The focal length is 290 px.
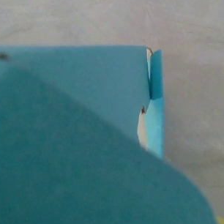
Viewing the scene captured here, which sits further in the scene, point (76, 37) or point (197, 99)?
point (76, 37)

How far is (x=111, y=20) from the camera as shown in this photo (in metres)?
0.208

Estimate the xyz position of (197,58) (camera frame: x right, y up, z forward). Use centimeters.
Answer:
(5.5, 3.4, 17.8)

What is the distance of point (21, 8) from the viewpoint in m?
0.231

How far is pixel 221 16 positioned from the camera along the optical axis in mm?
194

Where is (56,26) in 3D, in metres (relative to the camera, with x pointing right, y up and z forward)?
(-0.042, 0.064, 0.213)

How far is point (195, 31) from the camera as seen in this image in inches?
7.48

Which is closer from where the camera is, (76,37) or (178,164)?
(178,164)

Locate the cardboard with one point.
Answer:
(21, 158)

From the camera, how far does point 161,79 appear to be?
167 millimetres

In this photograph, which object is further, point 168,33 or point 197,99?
point 168,33

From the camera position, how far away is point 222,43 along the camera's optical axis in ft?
0.595

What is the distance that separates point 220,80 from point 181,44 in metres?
0.037

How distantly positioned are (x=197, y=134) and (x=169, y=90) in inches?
1.26

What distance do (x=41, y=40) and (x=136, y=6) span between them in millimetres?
75

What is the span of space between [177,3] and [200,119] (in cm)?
10.0

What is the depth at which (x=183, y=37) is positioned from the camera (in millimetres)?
189

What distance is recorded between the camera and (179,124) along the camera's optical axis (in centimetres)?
15.6
